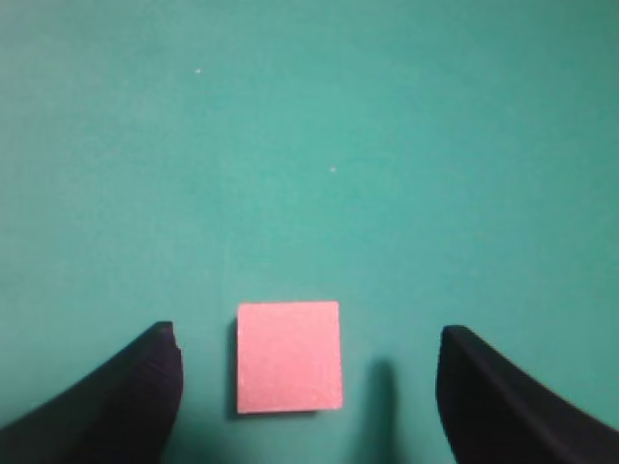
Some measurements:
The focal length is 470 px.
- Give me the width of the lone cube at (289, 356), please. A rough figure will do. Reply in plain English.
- My estimate is 3 centimeters.
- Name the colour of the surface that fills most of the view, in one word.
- Green
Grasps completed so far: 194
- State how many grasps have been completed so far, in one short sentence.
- 194 grasps have been completed so far.
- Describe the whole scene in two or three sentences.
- A pink block with a square face sits on a plain green surface, near the bottom of the view. Two dark, blurry gripper fingers reach in from the lower corners, one on either side of the block. A few tiny specks are visible on the otherwise bare surface.
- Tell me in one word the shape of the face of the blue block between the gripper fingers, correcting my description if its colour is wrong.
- Pink
